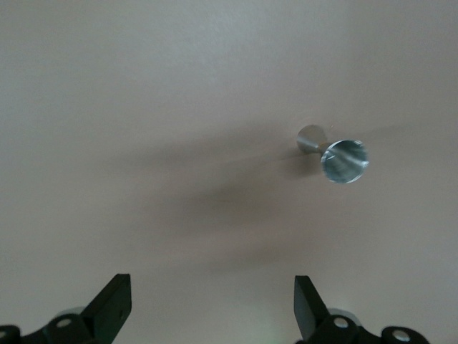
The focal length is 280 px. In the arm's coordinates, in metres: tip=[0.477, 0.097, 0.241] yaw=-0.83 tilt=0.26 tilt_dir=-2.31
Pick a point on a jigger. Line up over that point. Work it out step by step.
Jigger: at (344, 158)
Going straight down, the gripper lands at: (219, 160)
Gap right in the picture ≈ 0.138 m
Gap up in the picture ≈ 0.027 m
Picture right, in the arm's axes = (cos(yaw), sin(yaw)) = (cos(-0.83), sin(-0.83)) = (0.675, -0.738)
Picture up, in the arm's axes = (-sin(yaw), cos(yaw)) = (0.738, 0.675)
Move = gap right · picture right + gap up · picture up = 0.138 · (0.675, -0.738) + 0.027 · (0.738, 0.675) = (0.113, -0.084) m
Goal = tip + move = (0.477, 0.097) + (0.113, -0.084) = (0.590, 0.013) m
Distance to move = √(0.113² + (-0.084)²) = 0.141 m
Lined up before moving (within 0.02 m)? 0.141 ≥ 0.02, so no
